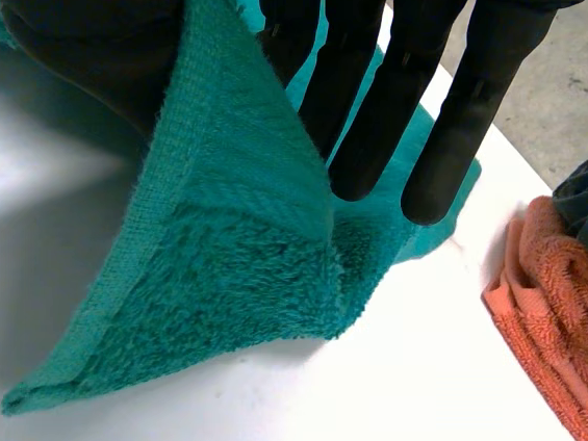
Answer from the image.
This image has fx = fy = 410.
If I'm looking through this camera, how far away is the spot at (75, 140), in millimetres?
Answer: Around 147 millimetres.
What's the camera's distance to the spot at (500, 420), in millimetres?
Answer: Looks like 205 millimetres.
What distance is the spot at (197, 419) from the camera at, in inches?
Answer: Maybe 4.8 inches.
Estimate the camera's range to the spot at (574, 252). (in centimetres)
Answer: Depth: 22.0 centimetres.
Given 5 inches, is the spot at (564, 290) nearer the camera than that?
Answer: No.
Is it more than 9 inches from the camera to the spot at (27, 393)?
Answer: No.
